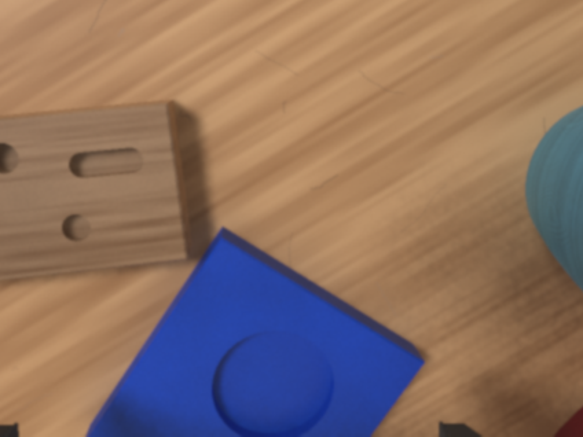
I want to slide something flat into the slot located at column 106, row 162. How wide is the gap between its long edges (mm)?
~6 millimeters
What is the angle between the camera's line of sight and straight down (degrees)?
~15 degrees
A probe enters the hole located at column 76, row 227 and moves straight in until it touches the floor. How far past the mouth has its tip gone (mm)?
~3 millimeters
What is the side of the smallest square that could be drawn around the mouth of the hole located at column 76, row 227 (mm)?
~7 millimeters
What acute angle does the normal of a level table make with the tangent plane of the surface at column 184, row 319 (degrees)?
~90 degrees
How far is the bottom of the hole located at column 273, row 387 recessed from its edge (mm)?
~5 millimeters
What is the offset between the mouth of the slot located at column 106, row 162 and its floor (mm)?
~4 millimeters
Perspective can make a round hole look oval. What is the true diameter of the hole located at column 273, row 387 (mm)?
~32 millimeters
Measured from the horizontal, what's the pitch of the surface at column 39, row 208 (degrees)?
~0 degrees
